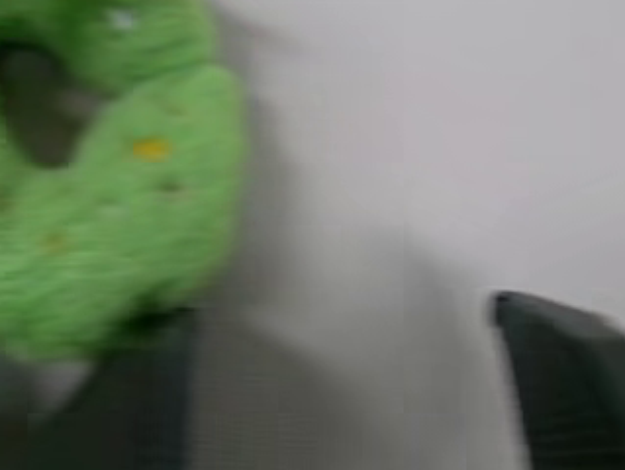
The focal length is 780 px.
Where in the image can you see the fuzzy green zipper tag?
[42, 161]

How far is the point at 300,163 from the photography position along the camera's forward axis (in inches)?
5.06

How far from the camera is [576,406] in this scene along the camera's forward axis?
8.4 centimetres

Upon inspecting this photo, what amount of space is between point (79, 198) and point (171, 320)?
0.068 ft

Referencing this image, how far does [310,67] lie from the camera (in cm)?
13.7

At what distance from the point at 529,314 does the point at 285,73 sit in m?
0.062

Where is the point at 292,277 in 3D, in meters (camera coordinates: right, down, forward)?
(-0.003, 0.007, 0.121)

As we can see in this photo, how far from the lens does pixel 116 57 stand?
4.46 inches

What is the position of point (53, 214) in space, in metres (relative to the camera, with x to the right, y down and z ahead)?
(-0.035, -0.003, 0.102)

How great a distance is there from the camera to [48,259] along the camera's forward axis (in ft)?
0.321

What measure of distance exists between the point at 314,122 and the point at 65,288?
0.177ft

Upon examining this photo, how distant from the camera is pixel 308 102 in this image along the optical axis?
13.4cm

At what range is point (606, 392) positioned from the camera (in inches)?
3.08

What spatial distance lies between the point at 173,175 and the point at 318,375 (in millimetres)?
38

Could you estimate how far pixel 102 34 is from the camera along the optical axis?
112mm
